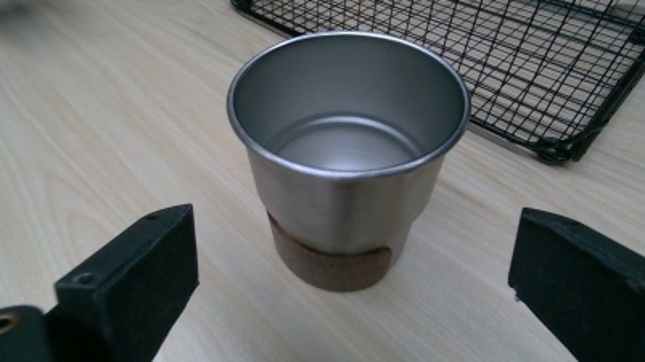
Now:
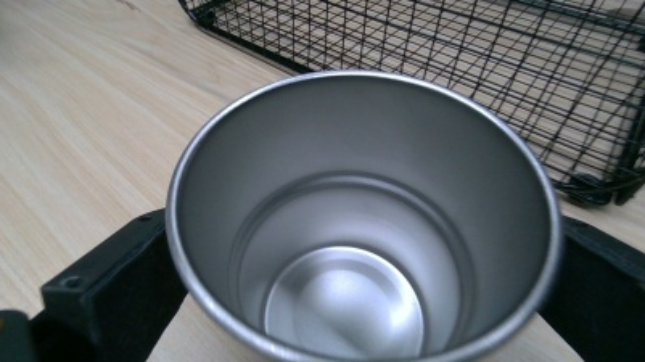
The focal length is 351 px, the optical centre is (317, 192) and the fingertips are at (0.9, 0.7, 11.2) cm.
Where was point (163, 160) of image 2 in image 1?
[207, 114]
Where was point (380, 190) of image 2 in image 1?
[370, 125]
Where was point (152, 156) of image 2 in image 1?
[198, 111]
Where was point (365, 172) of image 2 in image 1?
[359, 113]
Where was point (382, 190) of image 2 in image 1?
[372, 125]
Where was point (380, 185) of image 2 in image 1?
[368, 124]
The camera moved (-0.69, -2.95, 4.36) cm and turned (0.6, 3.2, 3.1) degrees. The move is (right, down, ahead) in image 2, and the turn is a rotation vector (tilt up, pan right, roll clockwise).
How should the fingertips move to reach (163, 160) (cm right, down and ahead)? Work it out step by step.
In image 1: (207, 114)
Lens distortion: small
Corrected for the turn = (207, 114) rotated by (-0.6, -3.2, -3.1) degrees = (181, 123)
Disparity in y = 123 − 160 = -37 px
Pixels from centre = 123 − 192 = -69 px
Depth = (focal length × move down − pixels from centre × move ahead) ÷ disparity = (351 × (-2.95) − (-69) × 4.36) ÷ (-37) = (-1035.45 − (-300.84)) ÷ (-37) = -734.61 ÷ (-37) = 19.9 cm
Right of the camera = (x − centre x) × depth ÷ focal length = (163 − 317) × 19.9 ÷ 351 = -8.7 cm
Down from the camera = (y − centre y) × depth ÷ focal length = (160 − 192) × 19.9 ÷ 351 = -1.8 cm
From the fingertips = (right, down, depth) − fingertips = (-8.7, -1.8, 19.9) − (0.9, 0.7, 11.2) = (-9.6, -2.5, 8.7) cm
Between the fingers? no
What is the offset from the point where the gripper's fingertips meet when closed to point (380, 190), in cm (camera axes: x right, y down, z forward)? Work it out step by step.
In image 1: (370, 125)
Lens distortion: small
Corrected for the turn = (370, 125) rotated by (-0.6, -3.2, -3.1) degrees = (346, 127)
Disparity in y = 127 − 190 = -63 px
Pixels from centre = 127 − 192 = -65 px
Depth = (focal length × move down − pixels from centre × move ahead) ÷ disparity = (351 × (-2.95) − (-65) × 4.36) ÷ (-63) = (-1035.45 − (-283.4)) ÷ (-63) = -752.05 ÷ (-63) = 11.9 cm
Right of the camera = (x − centre x) × depth ÷ focal length = (380 − 317) × 11.9 ÷ 351 = 2.1 cm
Down from the camera = (y − centre y) × depth ÷ focal length = (190 − 192) × 11.9 ÷ 351 = -0.1 cm
From the fingertips = (right, down, depth) − fingertips = (2.1, -0.1, 11.9) − (0.9, 0.7, 11.2) = (1.2, -0.8, 0.7) cm
Between the fingers? maybe
